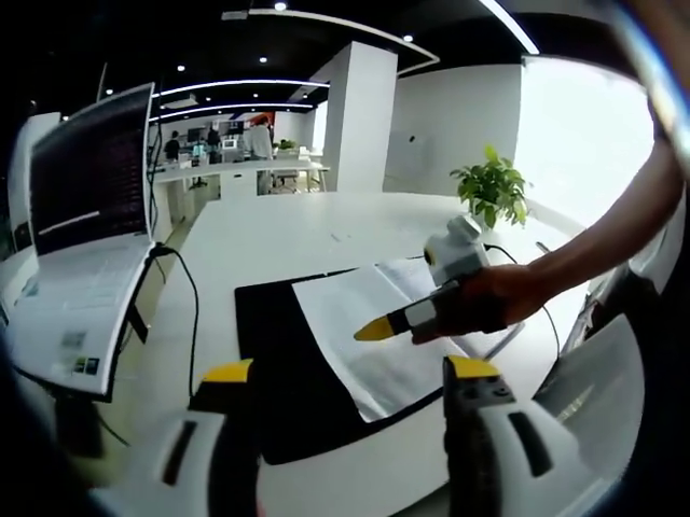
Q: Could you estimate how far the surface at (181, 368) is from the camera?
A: 22 centimeters.
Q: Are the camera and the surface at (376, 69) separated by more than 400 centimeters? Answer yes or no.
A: No.
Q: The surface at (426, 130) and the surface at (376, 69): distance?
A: 123 centimeters.
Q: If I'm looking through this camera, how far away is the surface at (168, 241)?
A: 215 centimeters.
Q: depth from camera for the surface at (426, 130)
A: 297 centimeters.
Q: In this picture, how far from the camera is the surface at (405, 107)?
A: 322 centimeters.
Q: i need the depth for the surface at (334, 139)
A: 277 centimeters.
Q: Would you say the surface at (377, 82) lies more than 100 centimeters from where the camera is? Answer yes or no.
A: Yes.
